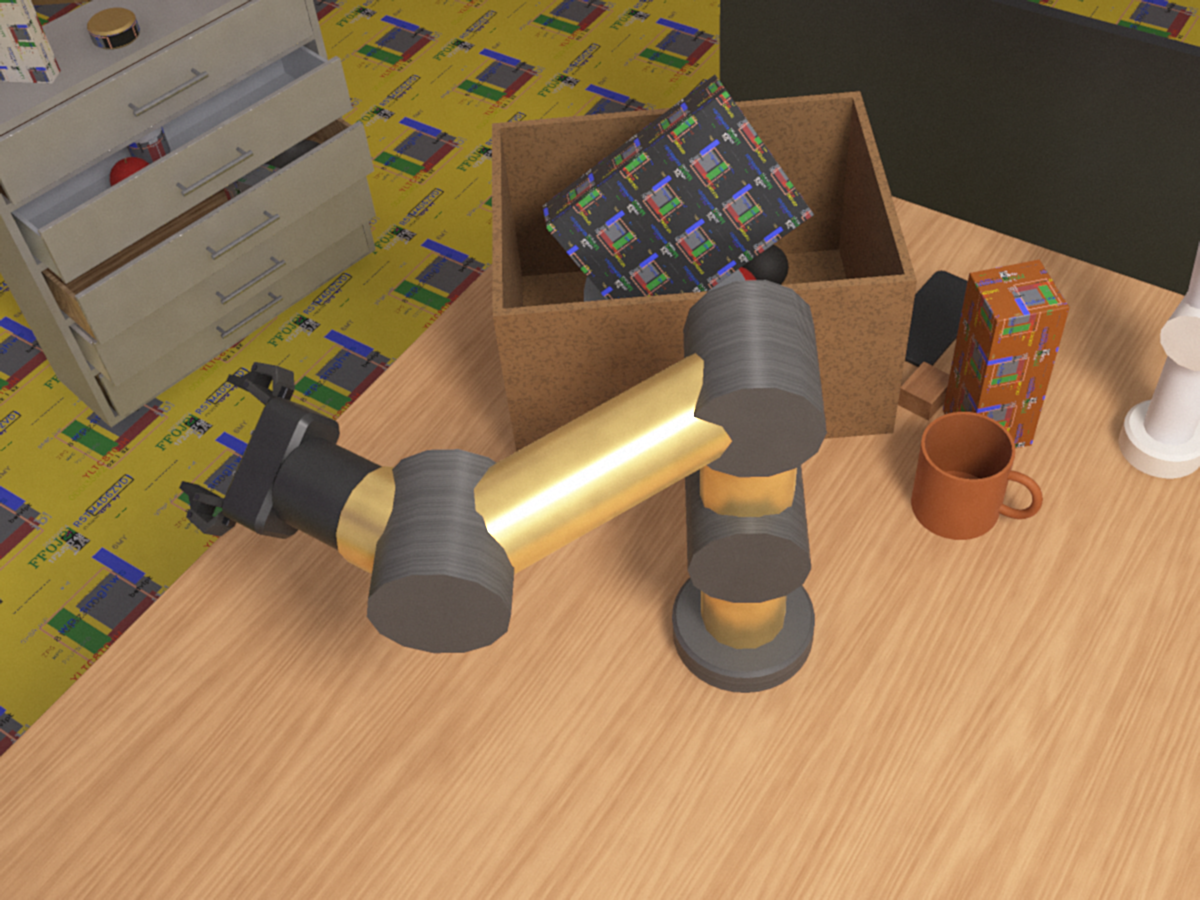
distance from camera to the surface at (x=463, y=85)?
A: 3.47 m B: 6.33 m C: 21.08 m D: 11.55 m
A: 3.47 m

please estimate depth for the box at (x=677, y=202)
A: 0.32 m B: 1.31 m C: 2.66 m D: 0.64 m
B: 1.31 m

What distance separates the block at (x=924, y=391) from the box at (x=677, y=202)?
A: 0.63 m B: 0.35 m C: 1.12 m
B: 0.35 m

